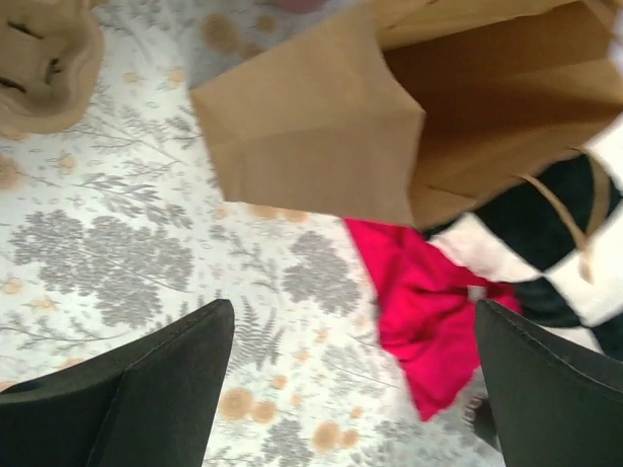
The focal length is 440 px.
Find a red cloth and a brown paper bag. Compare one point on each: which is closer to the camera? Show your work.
Red cloth: at (421, 284), depth ≈ 62.4 cm
Brown paper bag: at (359, 134), depth ≈ 24.8 cm
Comparison: 24.8 < 62.4
Closer: brown paper bag
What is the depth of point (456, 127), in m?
0.467
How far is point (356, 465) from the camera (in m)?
0.627
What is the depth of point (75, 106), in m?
0.329
